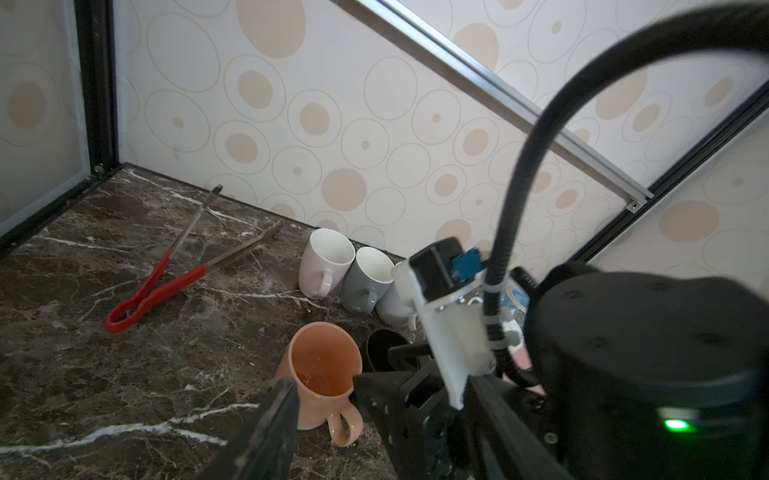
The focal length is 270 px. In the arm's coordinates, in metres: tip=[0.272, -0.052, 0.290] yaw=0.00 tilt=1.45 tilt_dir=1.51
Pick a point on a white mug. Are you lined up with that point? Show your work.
White mug: pixel (321, 277)
Where the gripper would land, going straight down: below the picture
Gap right in the picture ≈ 0.008 m
Gap up in the picture ≈ 0.277 m
Picture right, in the arm's axes = (cos(yaw), sin(yaw)) = (cos(0.00), sin(0.00)) = (1.000, 0.000)
Picture up, in the arm's axes = (-sin(yaw), cos(yaw)) = (0.000, 1.000)
Move = gap right × picture right + gap up × picture up = 0.008 × (1.000, 0.000) + 0.277 × (0.000, 1.000) = (0.008, 0.277) m
Goal = tip + move = (0.272, -0.052) + (0.008, 0.277) = (0.280, 0.225) m
Distance to move = √(0.008² + 0.277²) = 0.277 m
Lined up (within 0.02 m)? 0.277 ≥ 0.02, so no
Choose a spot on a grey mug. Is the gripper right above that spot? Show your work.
Grey mug: pixel (367, 282)
Where the gripper would land, going straight down: below the picture
Gap right in the picture ≈ 0.078 m
Gap up in the picture ≈ 0.281 m
Picture right, in the arm's axes = (cos(yaw), sin(yaw)) = (cos(0.00), sin(0.00)) = (1.000, 0.000)
Picture up, in the arm's axes = (-sin(yaw), cos(yaw)) = (0.000, 1.000)
Move = gap right × picture right + gap up × picture up = 0.078 × (1.000, 0.000) + 0.281 × (0.000, 1.000) = (0.078, 0.281) m
Goal = tip + move = (0.272, -0.052) + (0.078, 0.281) = (0.350, 0.229) m
Distance to move = √(0.078² + 0.281²) = 0.292 m
Lined up (within 0.02 m)? 0.292 ≥ 0.02, so no
